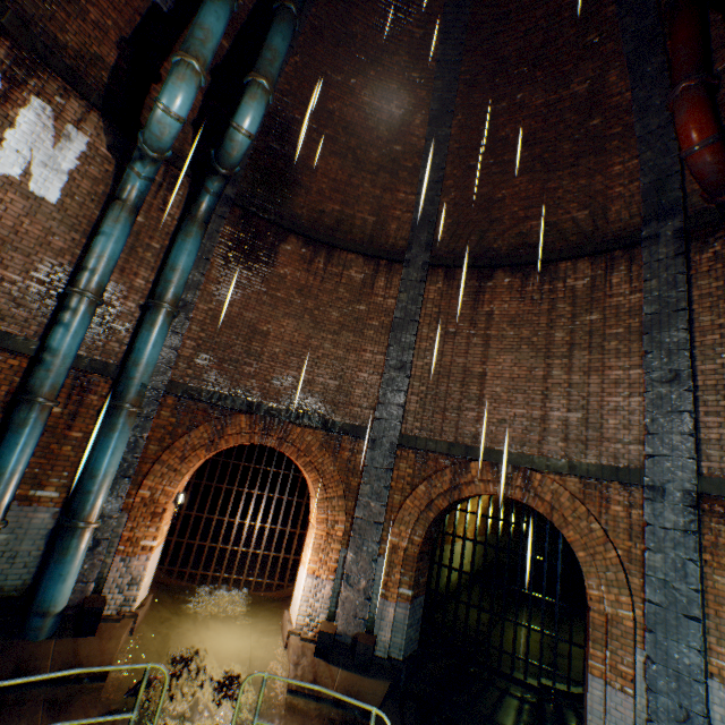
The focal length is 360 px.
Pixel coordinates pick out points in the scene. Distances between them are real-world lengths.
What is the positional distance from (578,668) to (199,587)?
10504mm

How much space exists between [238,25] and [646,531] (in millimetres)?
13728

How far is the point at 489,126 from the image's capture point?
32.9 ft

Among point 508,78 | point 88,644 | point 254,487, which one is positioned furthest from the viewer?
point 254,487

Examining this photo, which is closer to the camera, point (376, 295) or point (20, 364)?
point (20, 364)

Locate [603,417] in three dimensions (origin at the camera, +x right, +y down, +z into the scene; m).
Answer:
(4.77, 1.09, 7.18)

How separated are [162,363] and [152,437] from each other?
5.25 ft

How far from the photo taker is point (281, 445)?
8.76 m

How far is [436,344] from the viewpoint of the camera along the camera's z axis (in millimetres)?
9422

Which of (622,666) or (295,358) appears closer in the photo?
(622,666)

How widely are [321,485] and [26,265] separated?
23.5 feet

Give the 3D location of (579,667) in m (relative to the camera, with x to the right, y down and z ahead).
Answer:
(5.89, 8.28, 9.84)

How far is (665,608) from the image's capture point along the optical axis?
556 centimetres

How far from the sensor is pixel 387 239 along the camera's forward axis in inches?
412

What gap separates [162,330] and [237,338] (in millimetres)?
1748

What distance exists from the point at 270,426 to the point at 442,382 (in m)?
4.35

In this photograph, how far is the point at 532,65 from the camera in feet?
30.6

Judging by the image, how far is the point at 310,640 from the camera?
7.60 m

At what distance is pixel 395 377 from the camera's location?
9133mm

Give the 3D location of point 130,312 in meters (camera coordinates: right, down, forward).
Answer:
(-4.90, -1.07, 7.66)

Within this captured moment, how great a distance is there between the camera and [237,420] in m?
8.42

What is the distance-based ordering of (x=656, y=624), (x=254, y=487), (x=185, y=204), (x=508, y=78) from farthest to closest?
(x=254, y=487), (x=508, y=78), (x=185, y=204), (x=656, y=624)

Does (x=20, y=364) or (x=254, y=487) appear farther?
(x=254, y=487)
